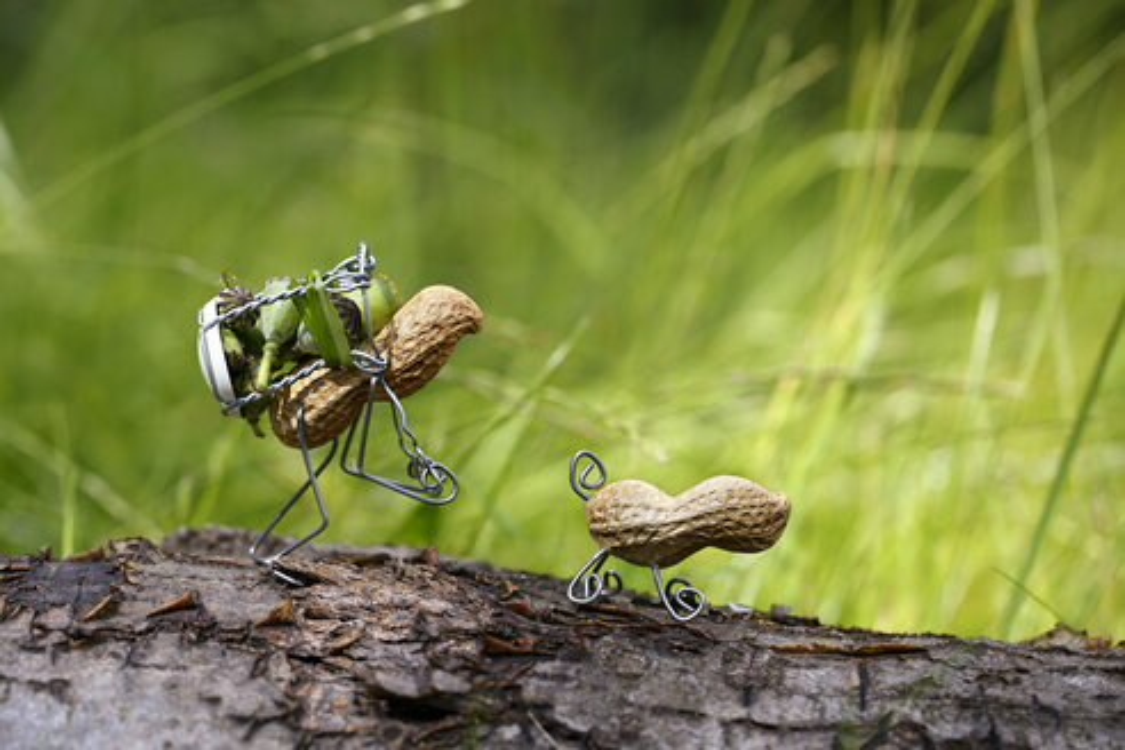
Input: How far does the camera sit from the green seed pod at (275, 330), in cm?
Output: Looks like 30.4 cm.
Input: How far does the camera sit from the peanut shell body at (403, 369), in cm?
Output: Looks like 30.7 cm.
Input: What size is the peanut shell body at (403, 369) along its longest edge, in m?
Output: My estimate is 0.041 m.
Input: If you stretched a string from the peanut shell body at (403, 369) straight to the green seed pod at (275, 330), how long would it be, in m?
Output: They're about 0.023 m apart.
